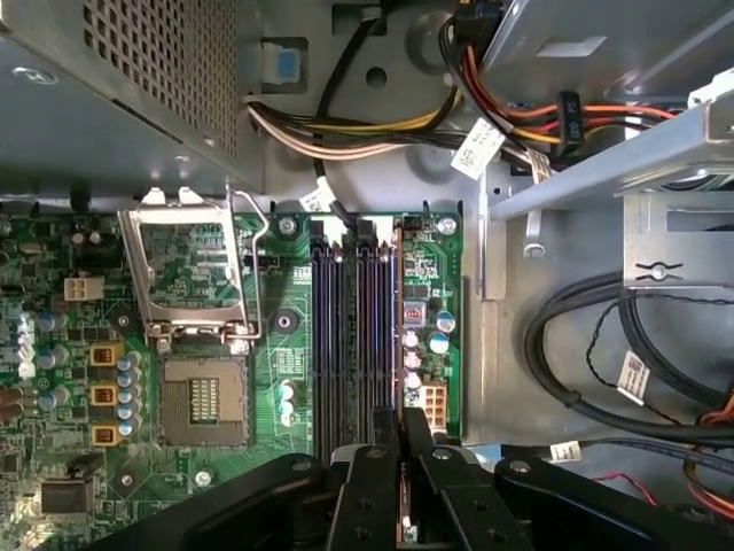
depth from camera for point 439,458 0.112 meters.
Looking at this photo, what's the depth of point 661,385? 0.213 meters.
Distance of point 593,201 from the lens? 0.178 meters.
